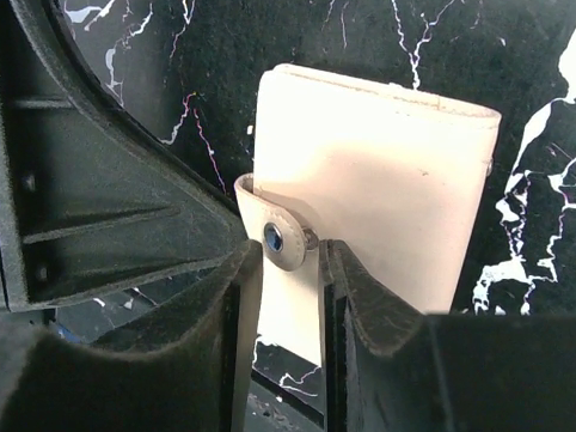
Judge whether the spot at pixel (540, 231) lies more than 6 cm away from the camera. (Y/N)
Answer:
Y.
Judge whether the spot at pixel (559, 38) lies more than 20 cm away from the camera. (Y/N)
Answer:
N.
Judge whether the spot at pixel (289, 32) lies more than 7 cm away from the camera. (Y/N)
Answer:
Y.
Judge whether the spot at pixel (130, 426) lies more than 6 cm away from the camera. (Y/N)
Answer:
N.
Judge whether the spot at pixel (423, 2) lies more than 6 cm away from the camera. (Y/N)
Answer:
Y.
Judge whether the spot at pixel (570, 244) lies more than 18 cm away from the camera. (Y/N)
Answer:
N.
